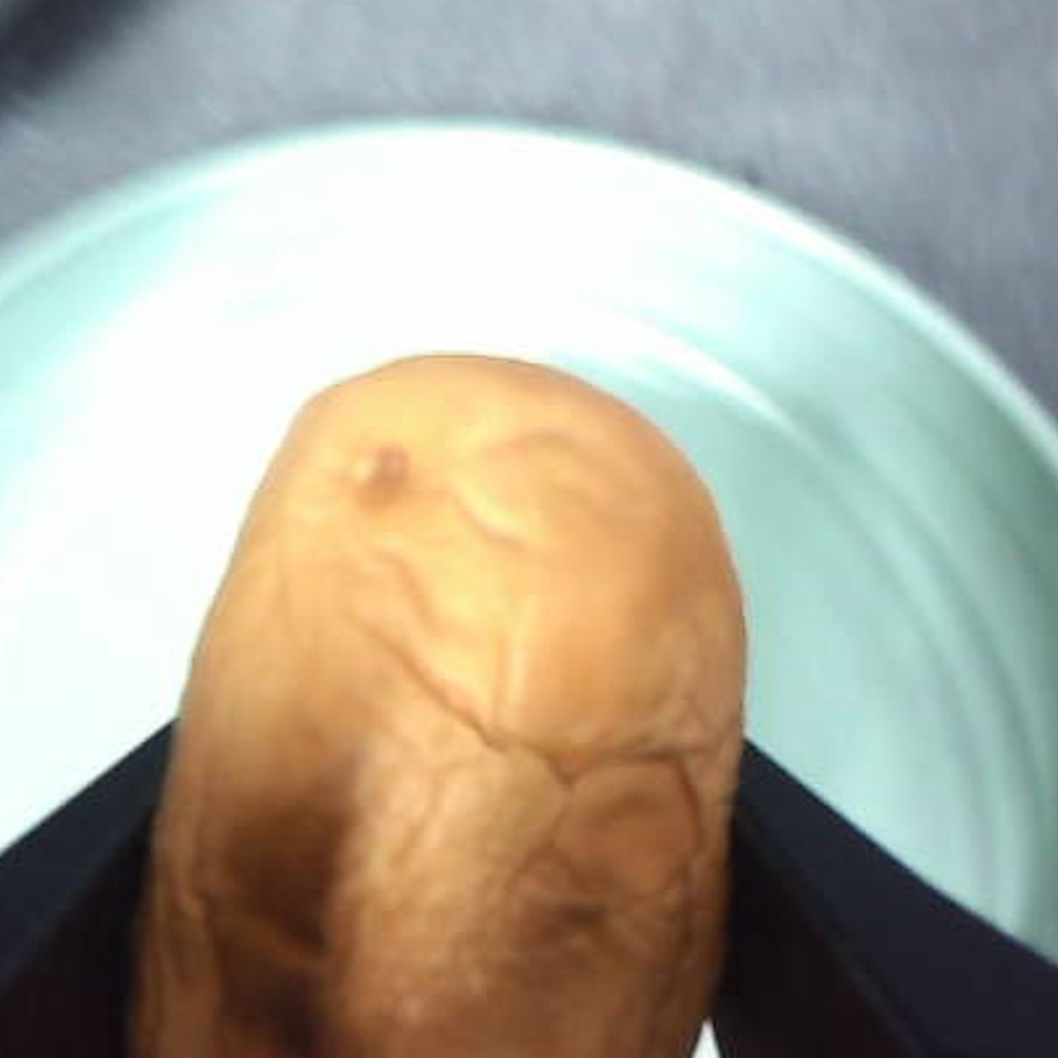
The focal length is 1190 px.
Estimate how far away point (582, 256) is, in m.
0.174
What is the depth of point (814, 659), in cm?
16.5
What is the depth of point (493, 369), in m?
0.109
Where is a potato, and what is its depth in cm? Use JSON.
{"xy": [440, 838], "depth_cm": 8.5}
